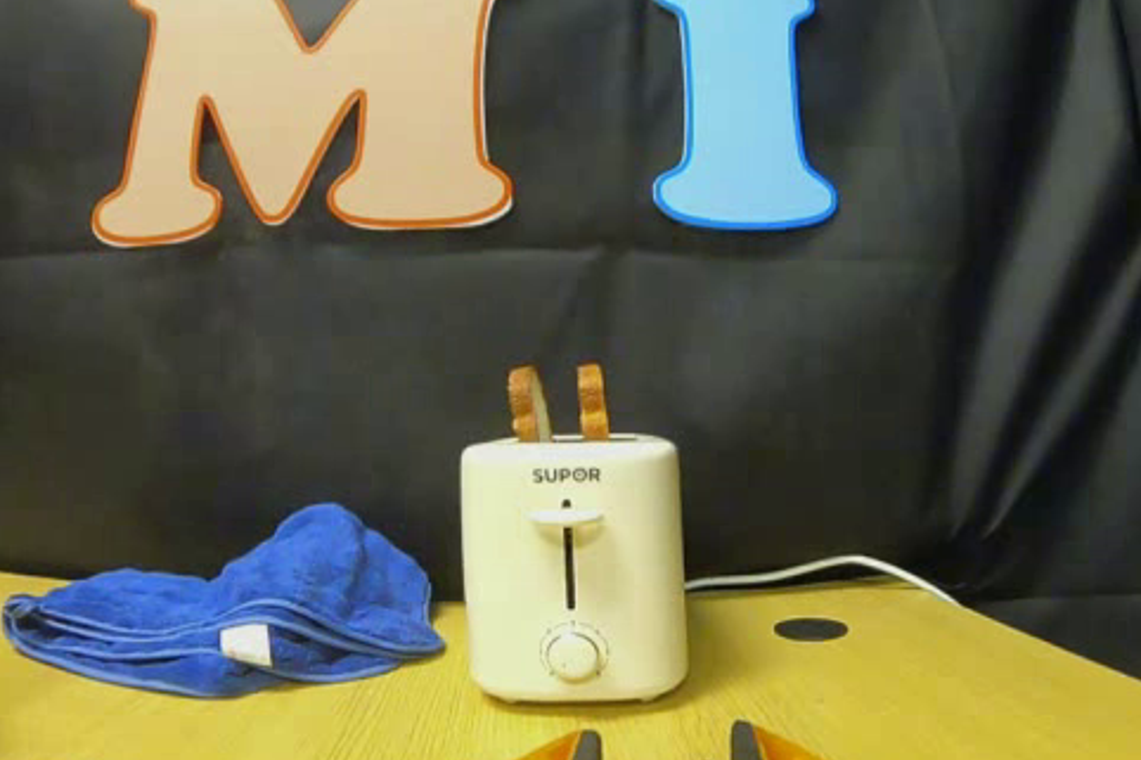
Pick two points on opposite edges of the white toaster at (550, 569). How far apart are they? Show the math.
Physical size ≈ 13.4 cm
Edge pixels: (465, 574), (683, 563)
Size in pixels = √((683 - 465)² + (574 - 563)²) = 218 px
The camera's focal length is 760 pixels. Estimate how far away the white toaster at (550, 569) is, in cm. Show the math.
Depth = focal length × physical size / size in pixels = 760 × 13.4 / 218 = 46.7 cm
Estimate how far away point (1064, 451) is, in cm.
71.8
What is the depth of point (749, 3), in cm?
67.4
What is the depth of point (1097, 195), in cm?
69.9
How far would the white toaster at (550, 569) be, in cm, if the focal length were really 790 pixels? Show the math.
Depth = focal length × physical size / size in pixels = 790 × 13.4 / 218 = 48.6 cm
